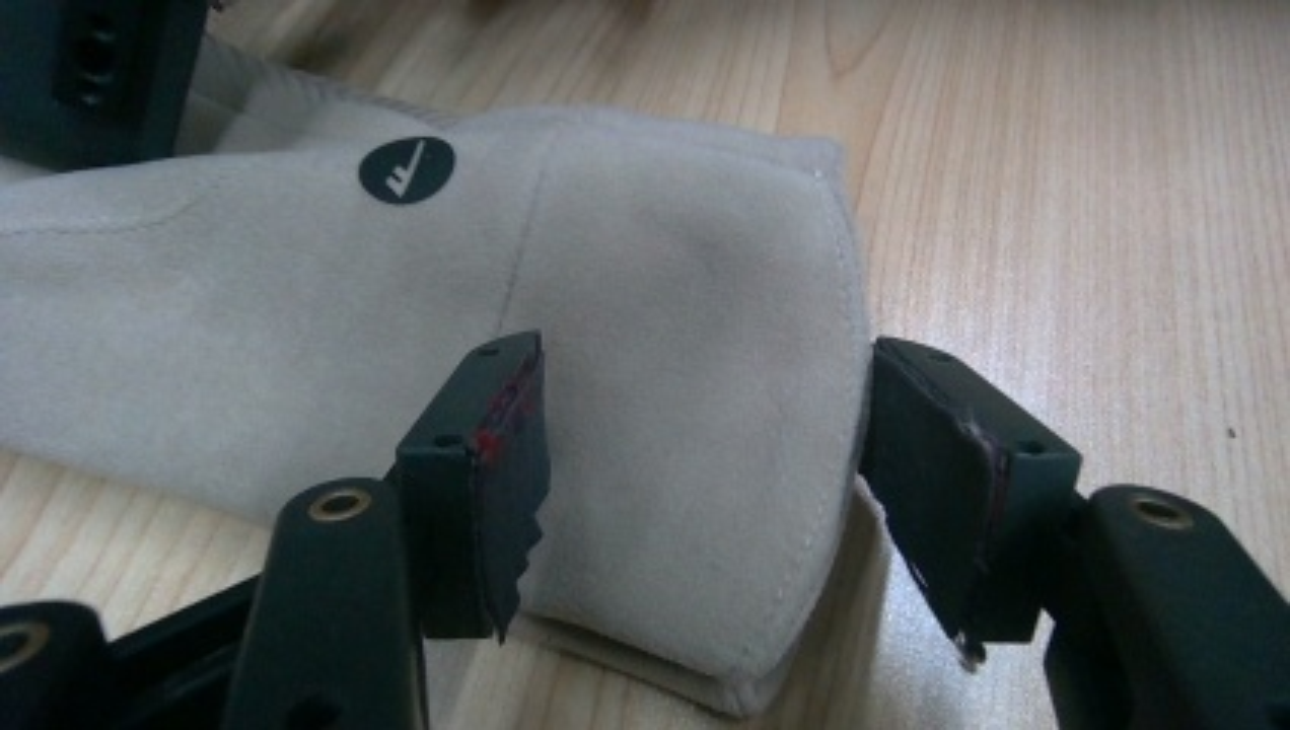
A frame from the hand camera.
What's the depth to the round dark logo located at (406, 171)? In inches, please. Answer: 4.7
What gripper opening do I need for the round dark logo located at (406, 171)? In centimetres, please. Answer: 1.7
